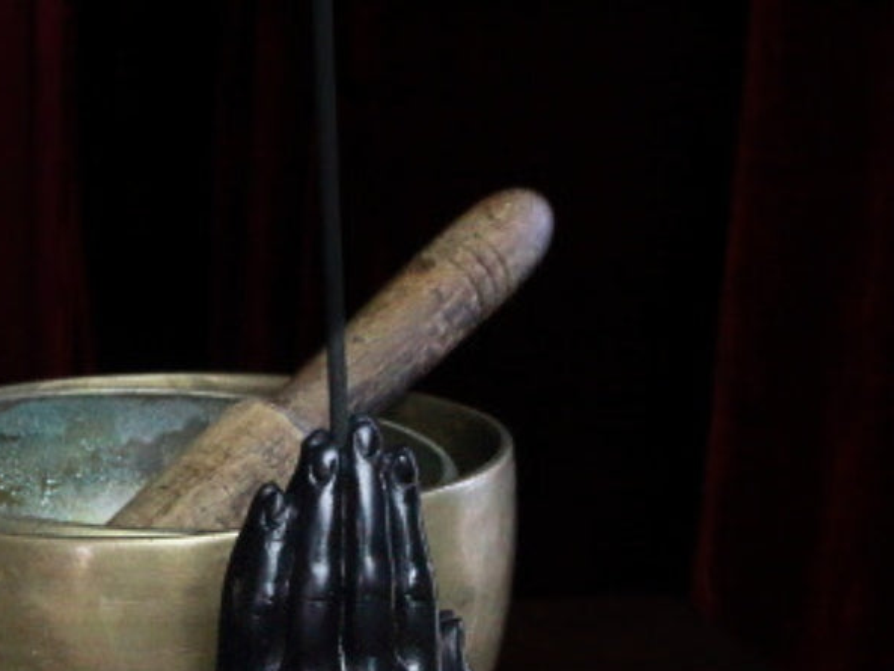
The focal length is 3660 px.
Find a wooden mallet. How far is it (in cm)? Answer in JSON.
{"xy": [370, 355], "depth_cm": 79.8}
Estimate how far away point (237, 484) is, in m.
0.77
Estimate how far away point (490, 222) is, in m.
0.82
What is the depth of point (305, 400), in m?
0.79
